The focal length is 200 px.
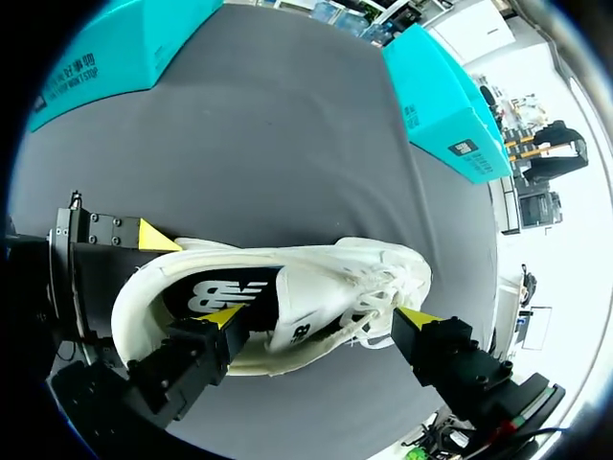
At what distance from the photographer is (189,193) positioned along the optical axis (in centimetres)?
15.3

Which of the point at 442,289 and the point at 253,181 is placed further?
the point at 442,289

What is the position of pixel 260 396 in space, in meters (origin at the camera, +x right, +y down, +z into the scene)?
(-0.067, 0.174, 0.160)

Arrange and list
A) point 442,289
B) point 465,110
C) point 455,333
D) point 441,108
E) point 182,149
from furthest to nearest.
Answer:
1. point 442,289
2. point 441,108
3. point 465,110
4. point 182,149
5. point 455,333

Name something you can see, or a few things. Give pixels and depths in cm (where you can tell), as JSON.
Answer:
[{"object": "laces", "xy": [378, 298]}, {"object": "dark insole", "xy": [215, 292], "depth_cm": 12.5}]

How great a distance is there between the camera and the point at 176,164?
0.146 metres

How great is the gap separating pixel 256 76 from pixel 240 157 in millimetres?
127

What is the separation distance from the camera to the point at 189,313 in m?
0.118

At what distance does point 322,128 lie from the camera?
22.4 centimetres

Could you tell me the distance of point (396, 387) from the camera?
0.253 metres

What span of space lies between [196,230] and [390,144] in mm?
289

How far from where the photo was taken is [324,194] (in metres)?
0.217

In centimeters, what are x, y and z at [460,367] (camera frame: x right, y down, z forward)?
(4.8, 4.5, 4.6)

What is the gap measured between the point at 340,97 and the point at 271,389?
38.7 cm

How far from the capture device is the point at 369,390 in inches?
8.92

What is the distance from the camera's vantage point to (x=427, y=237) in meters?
0.303

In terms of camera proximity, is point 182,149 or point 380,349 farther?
point 380,349

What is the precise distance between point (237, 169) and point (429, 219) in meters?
0.301
